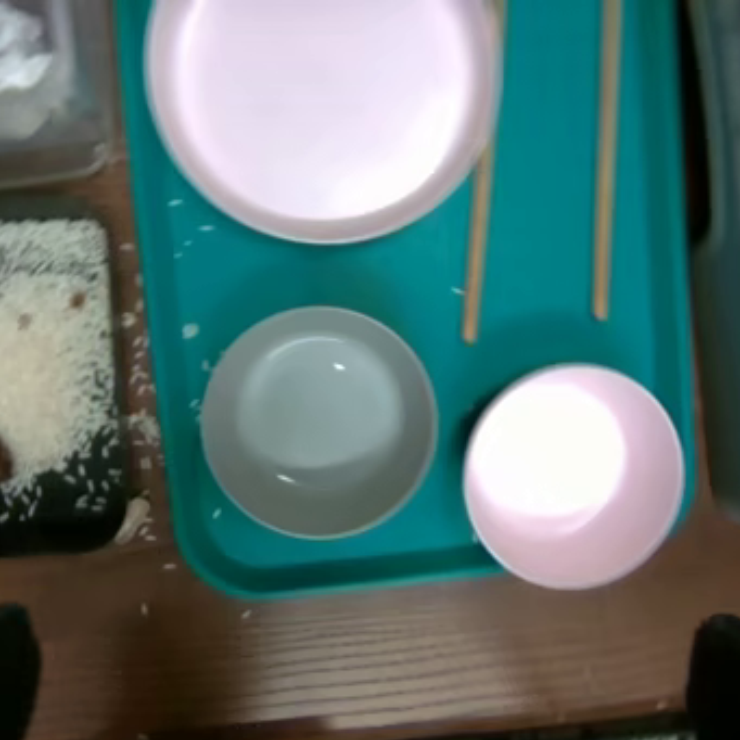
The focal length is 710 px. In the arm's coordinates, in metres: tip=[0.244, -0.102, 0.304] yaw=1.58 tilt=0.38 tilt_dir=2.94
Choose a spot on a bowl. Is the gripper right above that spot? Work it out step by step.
Bowl: pixel (317, 411)
Where the gripper would land: (317, 406)
Offset right in the picture ~ 0.000 m
Offset up in the picture ~ -0.003 m
Picture right, in the arm's axes = (cos(yaw), sin(yaw)) = (cos(1.58), sin(1.58)) = (-0.009, 1.000)
Picture up, in the arm's axes = (-sin(yaw), cos(yaw)) = (-1.000, -0.009)
Move = offset right * picture right + offset up * picture up = 0.000 * (-0.009, 1.000) + (-0.003) * (-1.000, -0.009) = (0.003, 0.000) m
Target = tip + move = (0.244, -0.102) + (0.003, 0.000) = (0.247, -0.102) m
Length of the move = sqrt(0.003**2 + 0.000**2) = 0.003 m
Lined up (within 0.02 m)? 0.003 < 0.02, so yes
